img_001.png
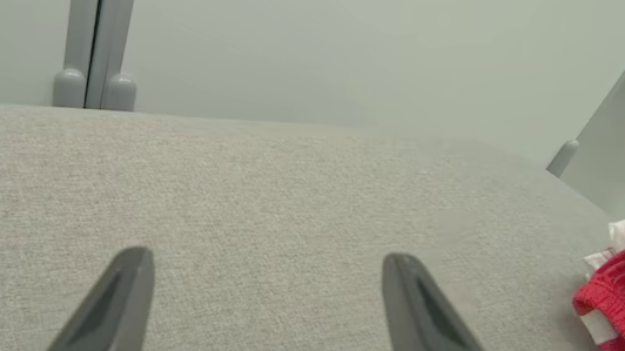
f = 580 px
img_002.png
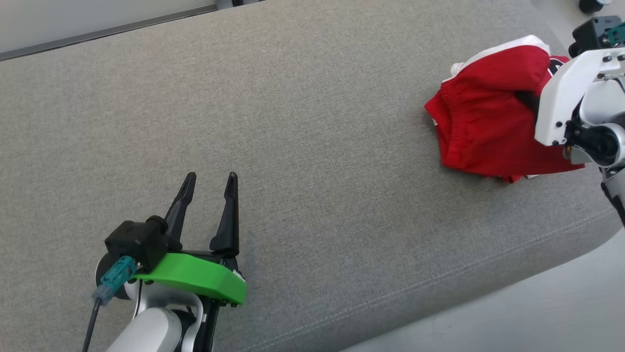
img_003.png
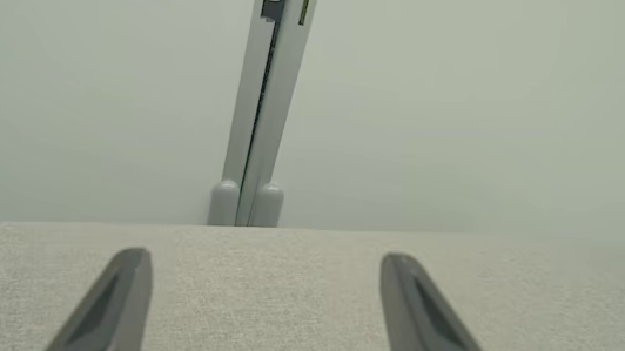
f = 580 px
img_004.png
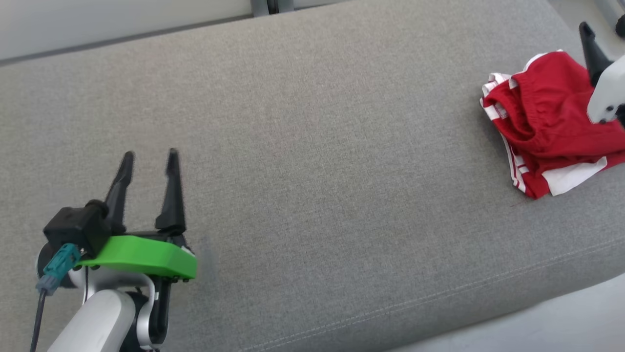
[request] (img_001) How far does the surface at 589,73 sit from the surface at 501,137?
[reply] My estimate is 214 millimetres.
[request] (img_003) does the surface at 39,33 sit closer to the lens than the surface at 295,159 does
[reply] yes
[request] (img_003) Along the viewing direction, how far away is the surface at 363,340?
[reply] That's 359 millimetres.
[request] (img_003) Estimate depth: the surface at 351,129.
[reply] The camera is 854 millimetres from the surface at 351,129.
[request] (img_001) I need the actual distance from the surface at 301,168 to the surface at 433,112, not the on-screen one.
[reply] Somewhere around 710 millimetres.
